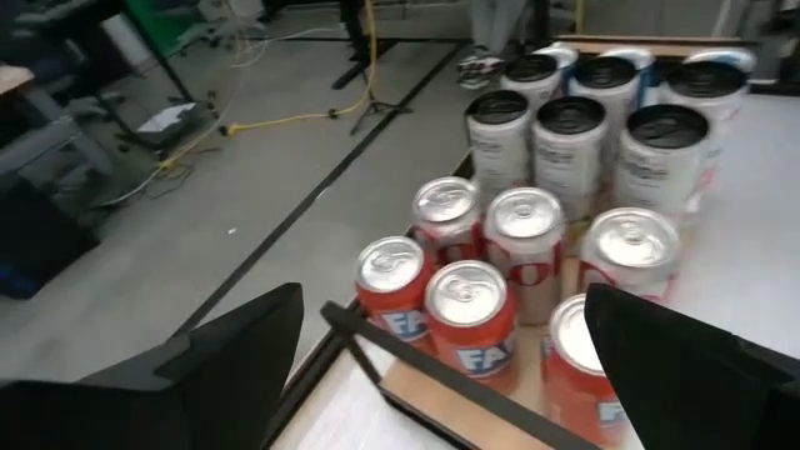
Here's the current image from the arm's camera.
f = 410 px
Which way to the silver lid located at (465, 294) from the tool tip, left or right? -> Right.
How much more must the gripper move forward for its fingers to be level with the silver lid located at (465, 294)? -> 15.1 centimeters.
What is the depth gap between the gripper fingertips and the red soda can located at (445, 200), along the approach direction only? -> 23.9 centimeters.
Where's the red soda can located at (445, 200) relative to the claw, left or right? -> Right.
